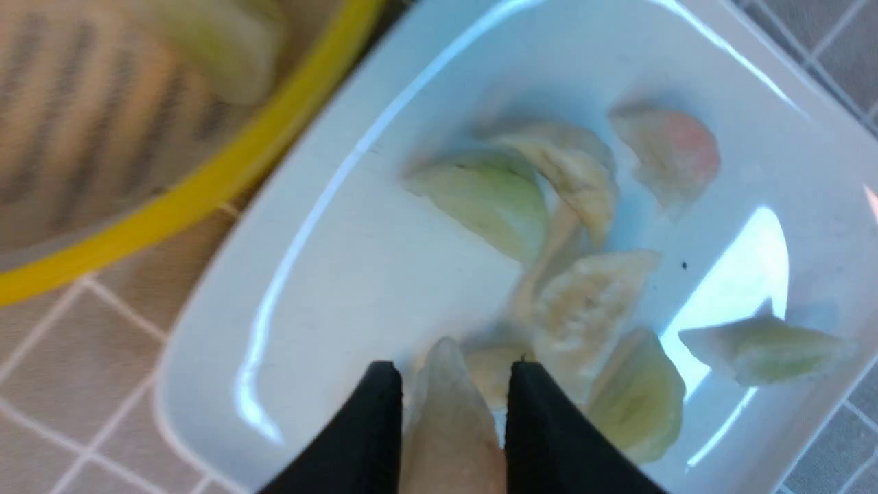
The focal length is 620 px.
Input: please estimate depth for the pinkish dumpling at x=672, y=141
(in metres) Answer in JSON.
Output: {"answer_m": 0.227}
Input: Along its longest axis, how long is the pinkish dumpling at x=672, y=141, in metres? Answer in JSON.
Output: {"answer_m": 0.040}
